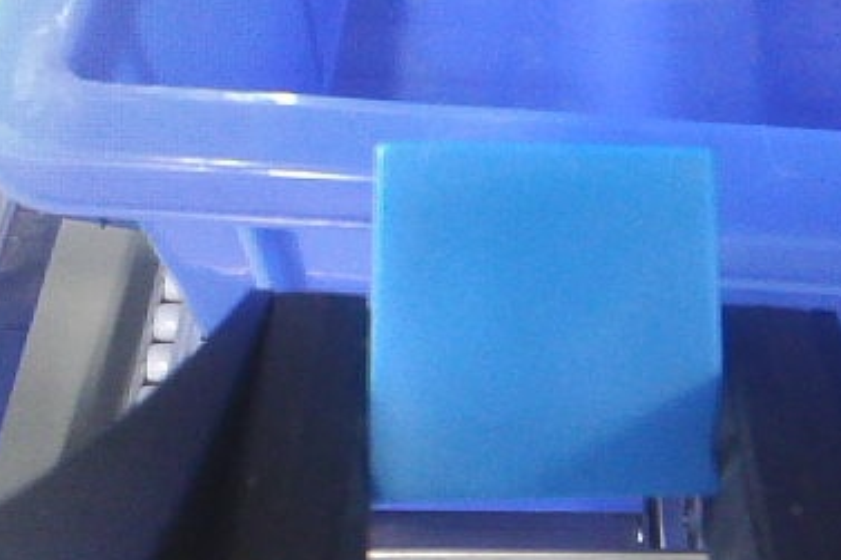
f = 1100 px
Operator: How broad is the sky-blue block located at x=545, y=317?
Robot: About 1.3 inches across.
Operator: When you look at this picture and think about how far things are from the camera, which would you say is nearer, the sky-blue block located at x=545, y=317 or the large blue bin located at x=759, y=195?
Robot: The sky-blue block is closer.
Operator: how far between the sky-blue block located at x=545, y=317 and the large blue bin located at x=759, y=195
Robot: Close to 3.2 inches.
